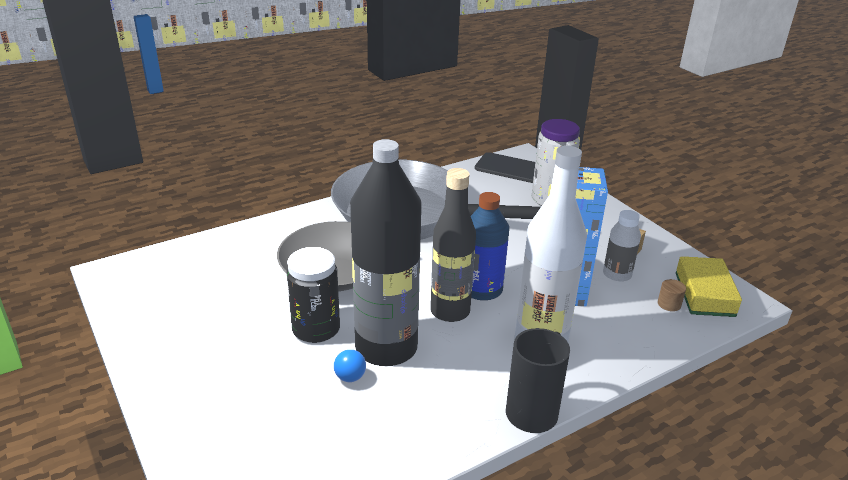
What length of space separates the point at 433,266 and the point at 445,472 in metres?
0.303

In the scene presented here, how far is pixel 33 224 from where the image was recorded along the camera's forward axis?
94.82 inches

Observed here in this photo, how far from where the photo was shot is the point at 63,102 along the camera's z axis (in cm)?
320.8

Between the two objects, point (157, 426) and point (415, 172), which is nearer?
point (157, 426)

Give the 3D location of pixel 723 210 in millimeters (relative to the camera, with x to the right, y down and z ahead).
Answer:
(1043, -103, 2591)

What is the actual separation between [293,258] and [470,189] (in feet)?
1.666

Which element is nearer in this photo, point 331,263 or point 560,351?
point 560,351

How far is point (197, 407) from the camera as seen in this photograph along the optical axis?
0.940 m

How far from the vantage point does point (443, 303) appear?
3.528 feet

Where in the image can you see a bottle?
(386, 260)

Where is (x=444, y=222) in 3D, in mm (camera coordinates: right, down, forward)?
(28, -24, 1014)

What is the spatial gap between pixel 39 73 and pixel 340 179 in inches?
108.88

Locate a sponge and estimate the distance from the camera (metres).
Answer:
[708, 287], 1.120 metres

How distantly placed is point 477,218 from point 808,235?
1.837 m

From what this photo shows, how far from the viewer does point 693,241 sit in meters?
2.422

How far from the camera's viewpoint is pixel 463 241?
1.016 m

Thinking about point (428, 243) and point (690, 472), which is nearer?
point (428, 243)

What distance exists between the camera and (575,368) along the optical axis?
1.016 metres

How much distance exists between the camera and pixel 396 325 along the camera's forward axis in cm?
97.3
